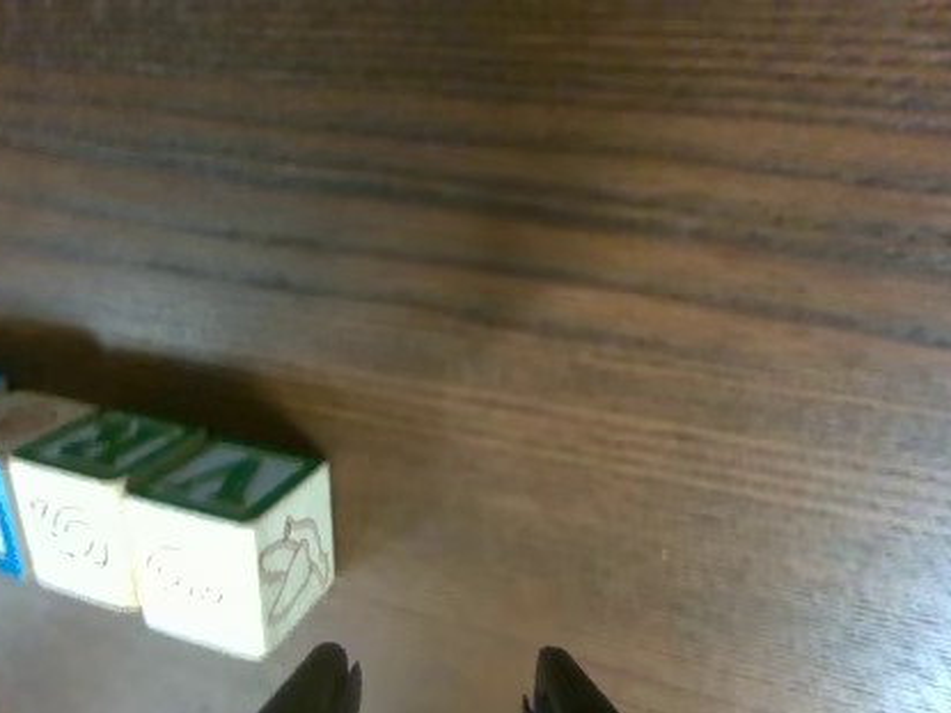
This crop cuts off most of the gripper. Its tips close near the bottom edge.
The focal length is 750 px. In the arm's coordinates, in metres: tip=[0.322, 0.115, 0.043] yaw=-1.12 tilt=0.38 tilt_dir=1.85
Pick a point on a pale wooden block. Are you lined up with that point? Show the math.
Pale wooden block: pixel (72, 471)
Spot straight below the gripper: (540, 500)
Gap right in the picture ≈ -0.088 m
Gap up in the picture ≈ 0.002 m
Picture right, in the arm's axes = (cos(yaw), sin(yaw)) = (cos(-1.12), sin(-1.12)) = (0.436, -0.900)
Picture up, in the arm's axes = (-sin(yaw), cos(yaw)) = (0.900, 0.436)
Move = gap right × picture right + gap up × picture up = -0.088 × (0.436, -0.900) + 0.002 × (0.900, 0.436) = (-0.037, 0.080) m
Target = tip + move = (0.322, 0.115) + (-0.037, 0.080) = (0.285, 0.195) m
Distance to move = √((-0.037)² + 0.080²) = 0.088 m
Lined up (within 0.02 m)? 0.088 ≥ 0.02, so no
